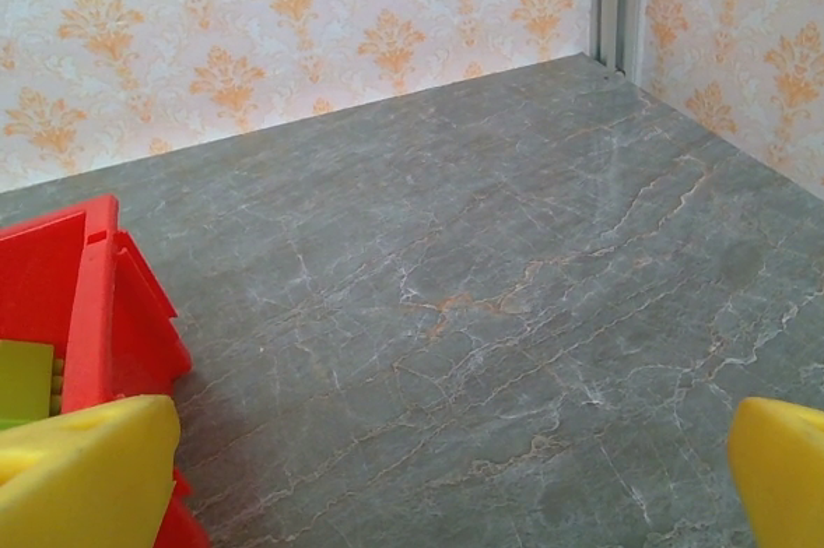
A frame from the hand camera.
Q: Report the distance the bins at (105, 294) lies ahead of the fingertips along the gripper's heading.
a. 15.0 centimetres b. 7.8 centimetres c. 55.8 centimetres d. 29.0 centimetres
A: b.
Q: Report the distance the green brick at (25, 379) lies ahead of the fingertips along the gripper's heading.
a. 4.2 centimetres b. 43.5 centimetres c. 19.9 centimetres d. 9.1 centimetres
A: d.
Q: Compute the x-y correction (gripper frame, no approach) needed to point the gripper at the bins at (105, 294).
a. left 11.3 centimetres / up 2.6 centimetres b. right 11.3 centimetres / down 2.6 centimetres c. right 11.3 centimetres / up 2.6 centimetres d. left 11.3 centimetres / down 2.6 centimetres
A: d.
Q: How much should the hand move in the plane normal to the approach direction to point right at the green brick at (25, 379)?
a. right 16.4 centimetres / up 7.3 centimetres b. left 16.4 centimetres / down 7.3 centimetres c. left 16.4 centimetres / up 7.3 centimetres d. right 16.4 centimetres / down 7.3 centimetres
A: b.
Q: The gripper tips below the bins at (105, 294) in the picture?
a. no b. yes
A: b.
